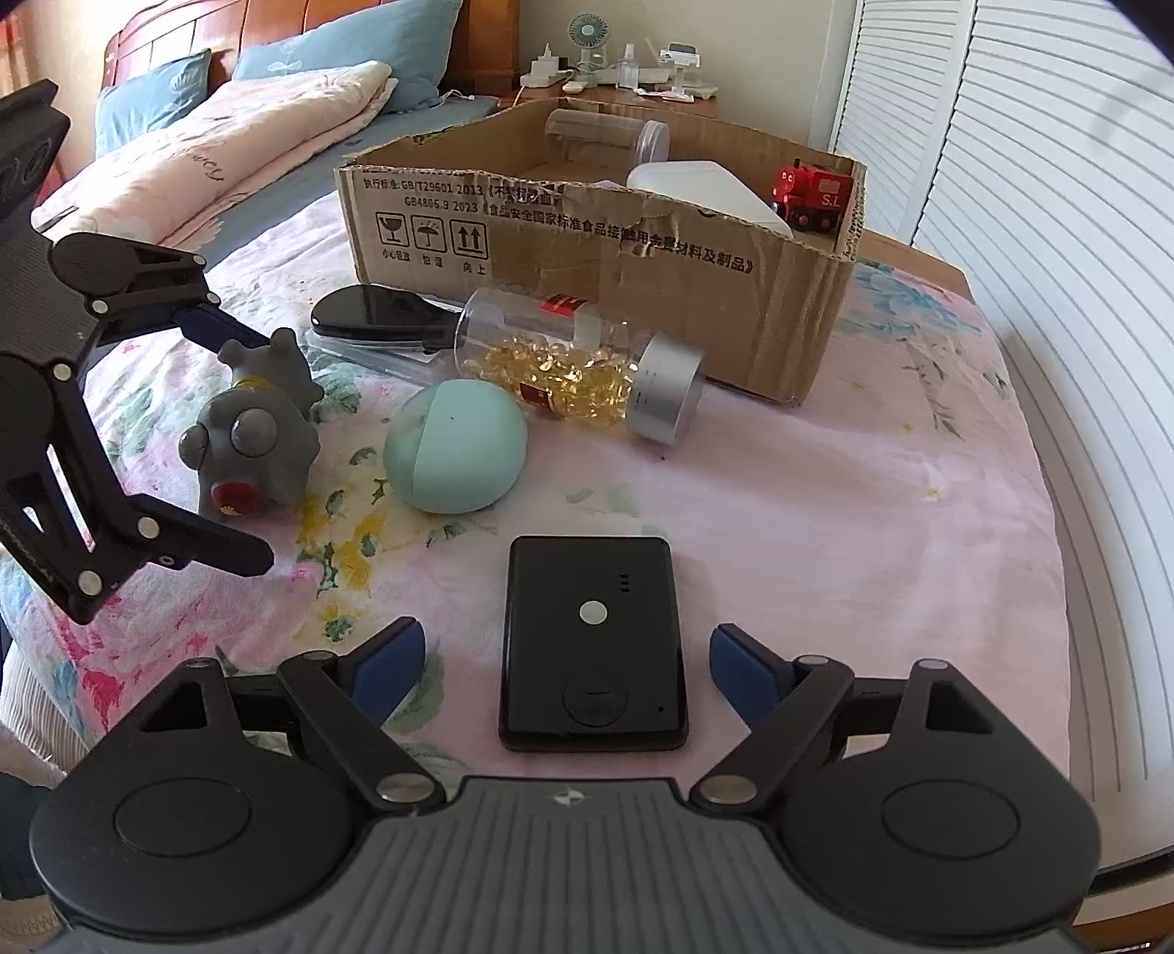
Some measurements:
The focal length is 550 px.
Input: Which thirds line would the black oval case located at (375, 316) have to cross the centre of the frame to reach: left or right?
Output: right
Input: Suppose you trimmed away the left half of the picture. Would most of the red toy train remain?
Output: yes
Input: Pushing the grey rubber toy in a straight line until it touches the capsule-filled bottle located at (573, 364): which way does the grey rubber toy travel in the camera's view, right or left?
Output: right
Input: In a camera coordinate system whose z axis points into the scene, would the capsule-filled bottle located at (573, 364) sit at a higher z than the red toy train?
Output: no
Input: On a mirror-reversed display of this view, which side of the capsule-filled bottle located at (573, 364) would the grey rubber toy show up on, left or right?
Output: right
